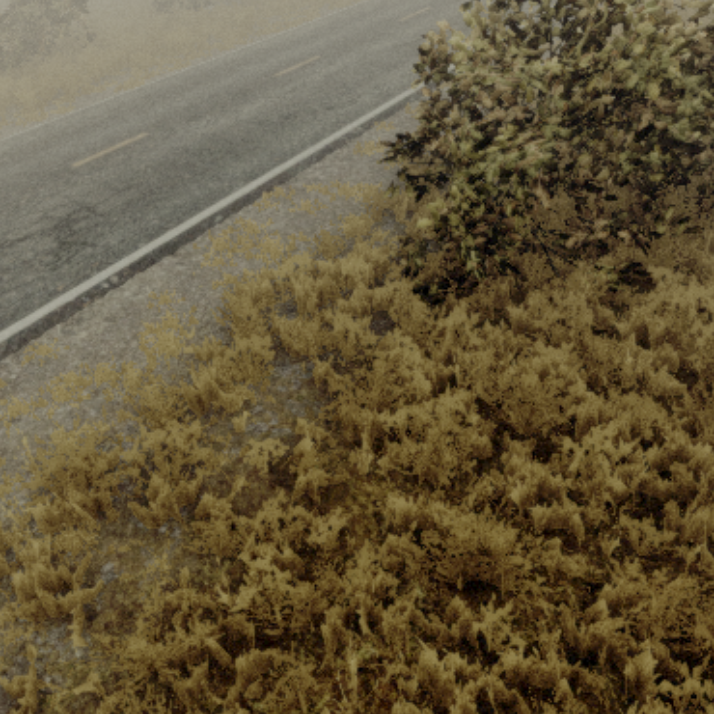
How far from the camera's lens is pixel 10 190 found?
32.9ft

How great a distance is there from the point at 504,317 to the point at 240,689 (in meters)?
4.61

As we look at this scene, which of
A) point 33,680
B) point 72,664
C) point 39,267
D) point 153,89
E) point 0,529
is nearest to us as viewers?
point 33,680

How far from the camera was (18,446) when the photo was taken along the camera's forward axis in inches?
206

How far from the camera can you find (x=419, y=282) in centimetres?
697

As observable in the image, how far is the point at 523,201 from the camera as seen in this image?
6022 millimetres

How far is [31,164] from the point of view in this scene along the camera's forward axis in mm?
10943

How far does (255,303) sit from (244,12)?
57.2ft

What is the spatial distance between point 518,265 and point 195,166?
5854 millimetres

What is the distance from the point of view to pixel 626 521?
465cm

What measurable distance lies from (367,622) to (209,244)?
5.69 m

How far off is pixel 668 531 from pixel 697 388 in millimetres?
1809

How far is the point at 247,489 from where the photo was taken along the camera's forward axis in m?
5.35

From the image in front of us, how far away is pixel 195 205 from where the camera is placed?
9.17m

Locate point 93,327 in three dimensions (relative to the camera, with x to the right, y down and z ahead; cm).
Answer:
(-317, -37, 715)

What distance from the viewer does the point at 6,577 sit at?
4.72 metres

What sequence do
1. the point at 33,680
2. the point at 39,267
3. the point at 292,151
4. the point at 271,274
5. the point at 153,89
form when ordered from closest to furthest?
the point at 33,680
the point at 271,274
the point at 39,267
the point at 292,151
the point at 153,89

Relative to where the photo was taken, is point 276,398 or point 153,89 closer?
point 276,398

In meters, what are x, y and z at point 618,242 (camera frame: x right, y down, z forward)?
(3.07, -1.40, 7.50)

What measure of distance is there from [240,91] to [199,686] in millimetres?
12481

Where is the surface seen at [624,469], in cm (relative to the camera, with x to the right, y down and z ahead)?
(205, 84, 511)

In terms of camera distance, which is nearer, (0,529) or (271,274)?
(0,529)
